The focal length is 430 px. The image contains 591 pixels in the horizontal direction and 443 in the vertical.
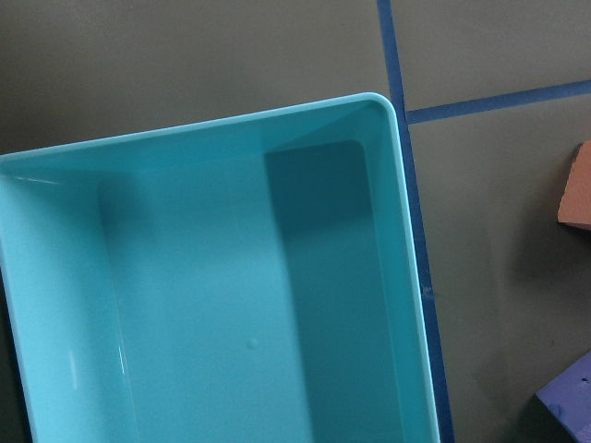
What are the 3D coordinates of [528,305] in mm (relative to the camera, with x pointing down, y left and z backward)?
(63, -178, -328)

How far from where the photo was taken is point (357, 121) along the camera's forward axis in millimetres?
277

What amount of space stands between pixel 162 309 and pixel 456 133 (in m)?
0.272

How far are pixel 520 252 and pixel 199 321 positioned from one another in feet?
0.843

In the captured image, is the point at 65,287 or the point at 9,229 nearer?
the point at 9,229

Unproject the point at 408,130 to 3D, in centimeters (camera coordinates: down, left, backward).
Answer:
(-7.2, -8.6, -32.9)

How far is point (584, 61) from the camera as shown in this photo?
1.033 feet

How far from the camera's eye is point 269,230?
1.121 ft

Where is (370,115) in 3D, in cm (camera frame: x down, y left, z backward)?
(-6.5, -4.5, -25.6)

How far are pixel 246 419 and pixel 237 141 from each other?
0.225m

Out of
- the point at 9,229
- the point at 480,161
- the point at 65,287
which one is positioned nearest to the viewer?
the point at 9,229

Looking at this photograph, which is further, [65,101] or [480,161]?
[65,101]

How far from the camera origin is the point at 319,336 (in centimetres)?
34.3

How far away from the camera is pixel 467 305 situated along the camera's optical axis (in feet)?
1.091

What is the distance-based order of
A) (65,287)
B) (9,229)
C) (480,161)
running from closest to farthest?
(9,229) < (65,287) < (480,161)

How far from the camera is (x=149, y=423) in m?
0.360

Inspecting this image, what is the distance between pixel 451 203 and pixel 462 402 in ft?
0.515

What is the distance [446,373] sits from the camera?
0.337 meters

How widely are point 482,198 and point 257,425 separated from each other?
255 mm

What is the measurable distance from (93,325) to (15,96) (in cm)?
20.2

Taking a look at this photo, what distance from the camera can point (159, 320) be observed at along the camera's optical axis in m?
0.354

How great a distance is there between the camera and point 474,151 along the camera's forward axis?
0.325m
